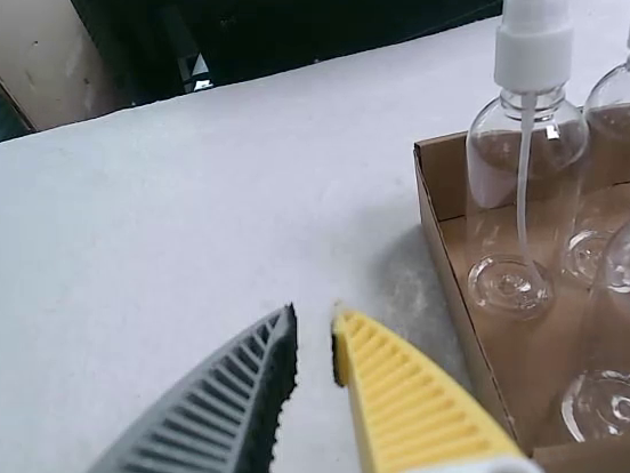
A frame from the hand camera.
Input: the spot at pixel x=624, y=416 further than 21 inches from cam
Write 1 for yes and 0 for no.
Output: 0
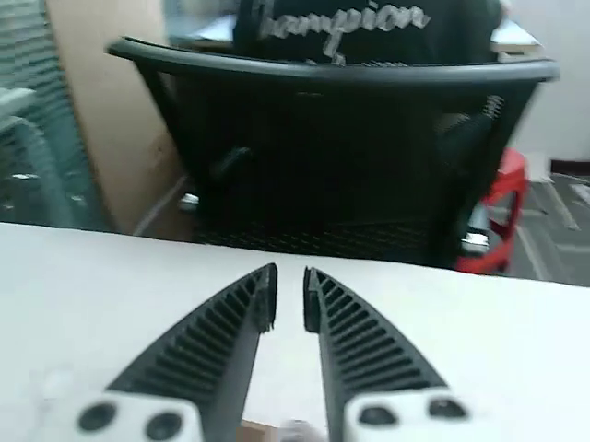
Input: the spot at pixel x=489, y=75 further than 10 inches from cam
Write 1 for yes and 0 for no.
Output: 1
